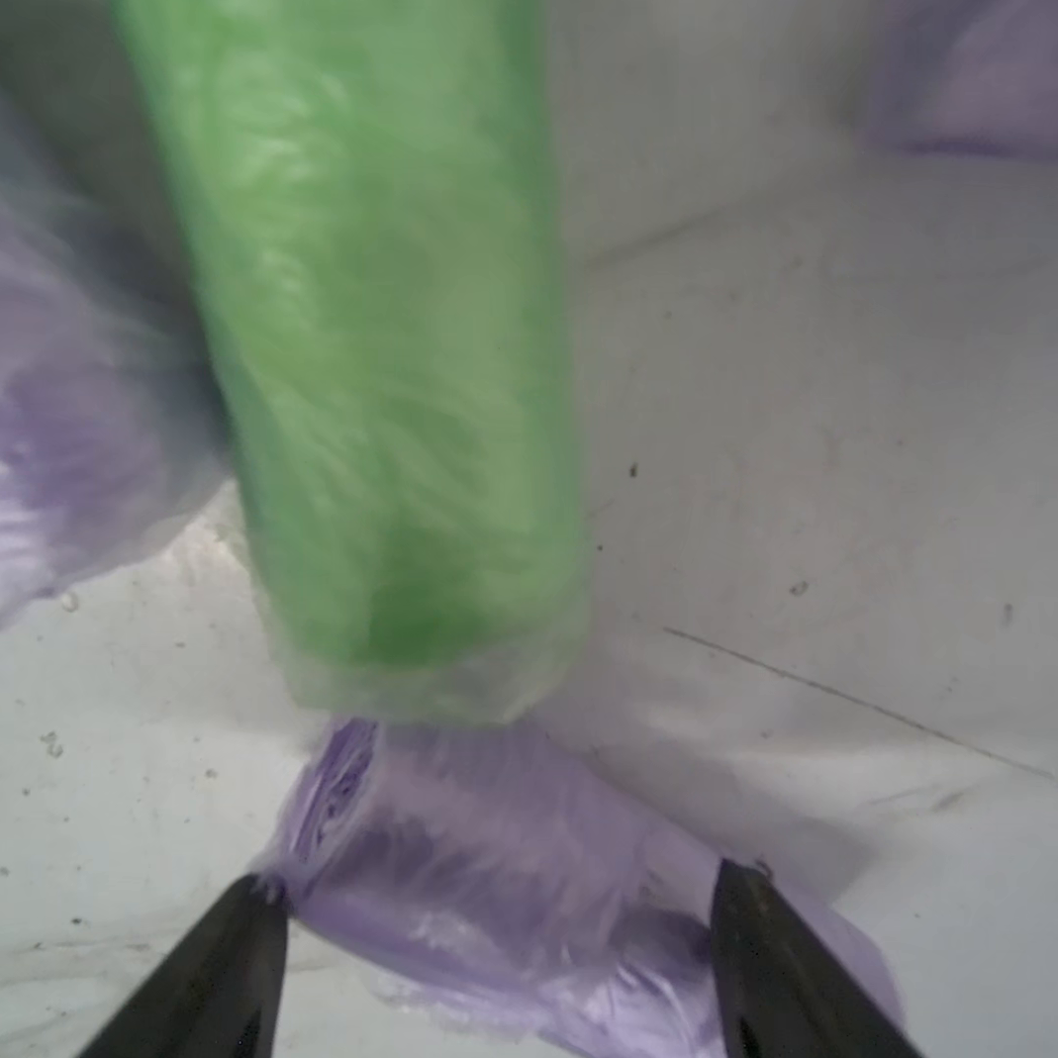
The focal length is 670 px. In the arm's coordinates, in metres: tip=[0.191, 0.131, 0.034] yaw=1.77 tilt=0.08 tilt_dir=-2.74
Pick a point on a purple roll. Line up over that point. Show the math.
Purple roll: pixel (457, 854)
Going straight down, the gripper lands at: (502, 910)
Offset right in the image: about -0.006 m
Offset up in the image: about 0.008 m
Image right, in the arm's axes = (cos(yaw), sin(yaw)) = (cos(1.77), sin(1.77)) = (-0.198, 0.980)
Image up, in the arm's axes = (-sin(yaw), cos(yaw)) = (-0.980, -0.198)
Move = offset right * image right + offset up * image up = -0.006 * (-0.198, 0.980) + 0.008 * (-0.980, -0.198) = (-0.007, -0.007) m
Goal = tip + move = (0.191, 0.131) + (-0.007, -0.007) = (0.184, 0.124) m
Distance to move = sqrt((-0.007)^2 + (-0.007)^2) = 0.010 m
Lined up before the move (within 0.02 m)? 0.010 < 0.02, so yes
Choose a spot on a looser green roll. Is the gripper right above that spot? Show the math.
Looser green roll: pixel (338, 62)
Going straight down, the gripper lands at: (502, 910)
Offset right in the image: about -0.013 m
Offset up in the image: about 0.094 m
Image right, in the arm's axes = (cos(yaw), sin(yaw)) = (cos(1.77), sin(1.77)) = (-0.198, 0.980)
Image up, in the arm's axes = (-sin(yaw), cos(yaw)) = (-0.980, -0.198)
Move = offset right * image right + offset up * image up = -0.013 * (-0.198, 0.980) + 0.094 * (-0.980, -0.198) = (-0.090, -0.031) m
Goal = tip + move = (0.191, 0.131) + (-0.090, -0.031) = (0.101, 0.100) m
Distance to move = sqrt((-0.090)^2 + (-0.031)^2) = 0.095 m
Lined up (within 0.02 m)? 0.095 >= 0.02, so no
